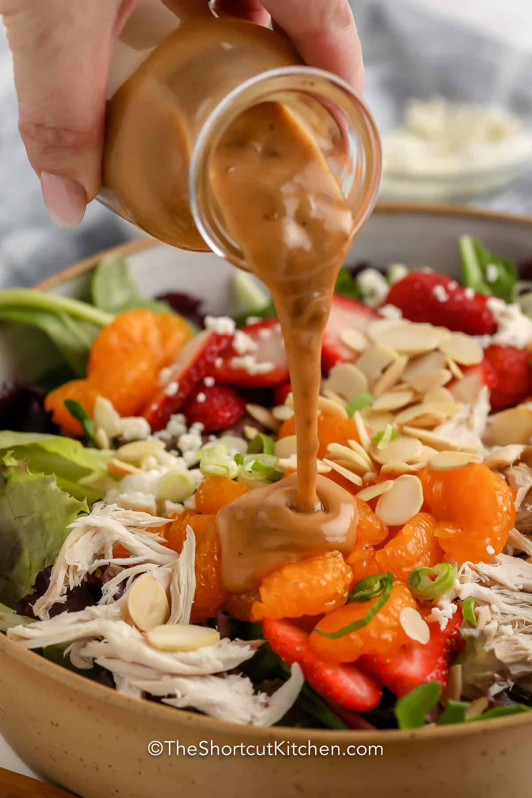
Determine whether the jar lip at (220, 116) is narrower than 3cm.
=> Nope.
